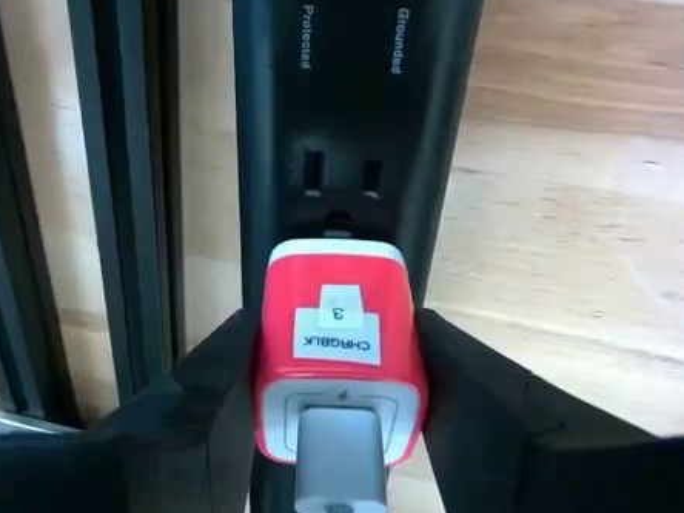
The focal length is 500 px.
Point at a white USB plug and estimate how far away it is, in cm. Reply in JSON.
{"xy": [335, 456], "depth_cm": 7.9}
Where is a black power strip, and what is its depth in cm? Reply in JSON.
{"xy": [347, 103], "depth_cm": 9.3}
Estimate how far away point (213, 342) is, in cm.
8.7
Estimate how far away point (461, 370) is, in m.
0.08
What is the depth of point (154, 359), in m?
0.18
